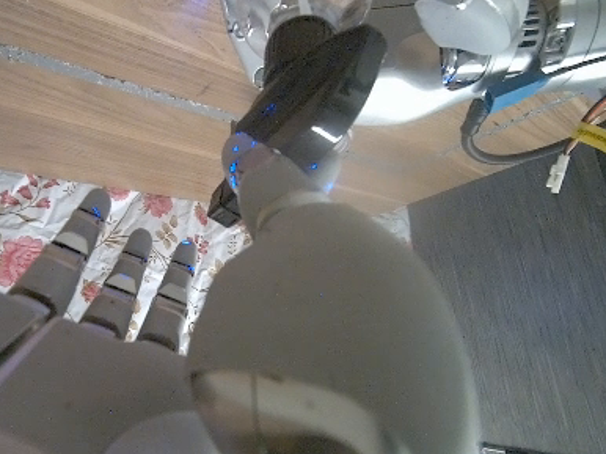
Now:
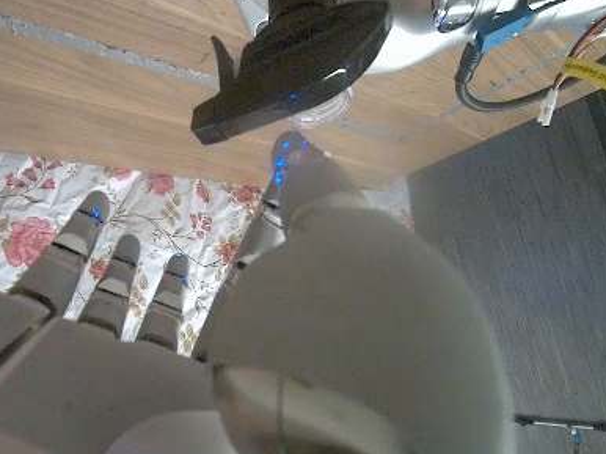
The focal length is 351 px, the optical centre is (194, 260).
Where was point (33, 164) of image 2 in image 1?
[29, 182]
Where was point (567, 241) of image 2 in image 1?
[568, 274]
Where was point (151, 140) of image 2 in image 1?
[149, 164]
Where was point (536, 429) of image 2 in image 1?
out of view
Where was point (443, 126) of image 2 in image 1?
[445, 161]
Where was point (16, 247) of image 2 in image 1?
[7, 267]
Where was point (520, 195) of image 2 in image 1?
[521, 225]
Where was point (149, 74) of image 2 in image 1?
[148, 103]
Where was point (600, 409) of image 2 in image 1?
[597, 446]
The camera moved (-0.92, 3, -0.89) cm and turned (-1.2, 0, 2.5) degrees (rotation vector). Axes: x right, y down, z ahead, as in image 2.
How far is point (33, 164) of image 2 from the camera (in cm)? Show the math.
Match in image 1: (29, 182)
Lens distortion: small, but non-square pixels can throw off triangulation
Depth by eye: about 59.0 cm
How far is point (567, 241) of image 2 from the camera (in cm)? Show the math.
Match in image 1: (568, 274)
Lens distortion: small
Without the rotation = (568, 274) rotated by (1.2, 0, -2.5) degrees = (568, 250)
Disparity in y = 250 - 241 = 9 px, too small to triangulate
Depth by eye: about 145.8 cm
